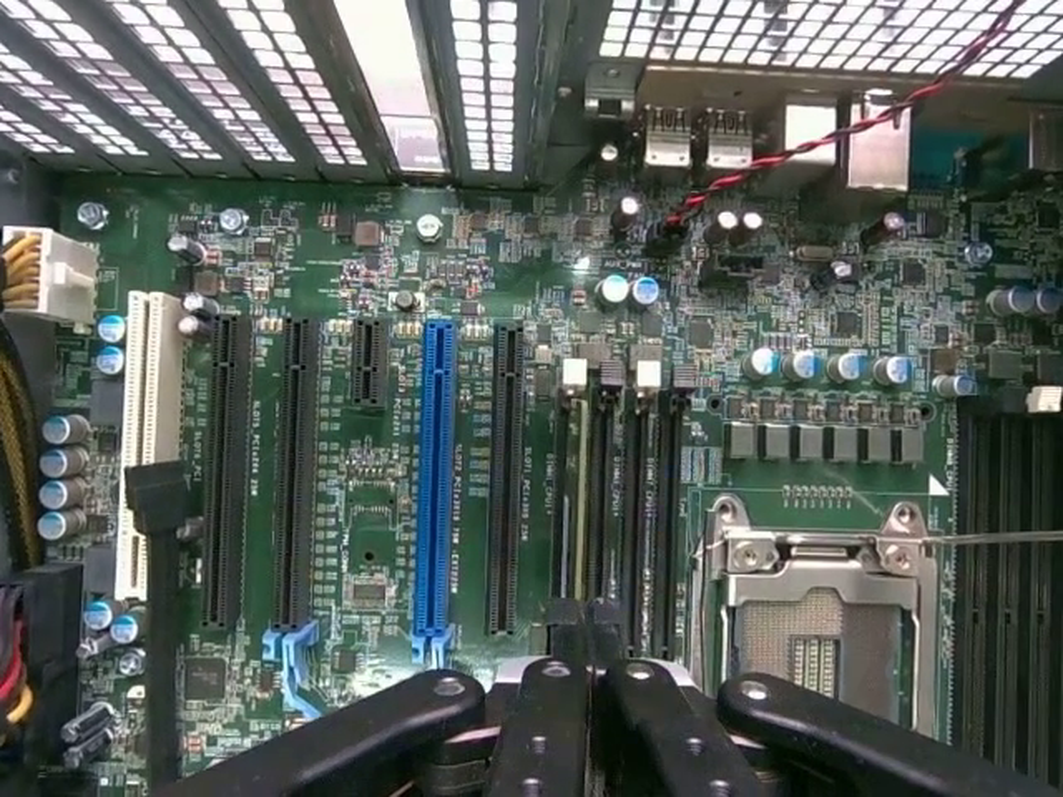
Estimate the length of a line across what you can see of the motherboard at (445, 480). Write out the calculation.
True size ≈ 26.7 cm
Endpoints: (83, 485), (959, 473)
Size in pixels = √((959 - 83)² + (485 - 473)²) = 876 px
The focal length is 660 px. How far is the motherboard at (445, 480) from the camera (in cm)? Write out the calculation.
Depth = focal length × true size / size in pixels = 660 × 26.7 / 876 = 20.1 cm
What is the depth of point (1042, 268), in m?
0.206
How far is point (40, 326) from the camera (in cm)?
18.5
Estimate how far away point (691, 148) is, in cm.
19.2
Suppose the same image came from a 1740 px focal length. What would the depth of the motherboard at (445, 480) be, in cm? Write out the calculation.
Depth = focal length × true size / size in pixels = 1740 × 26.7 / 876 = 53.0 cm
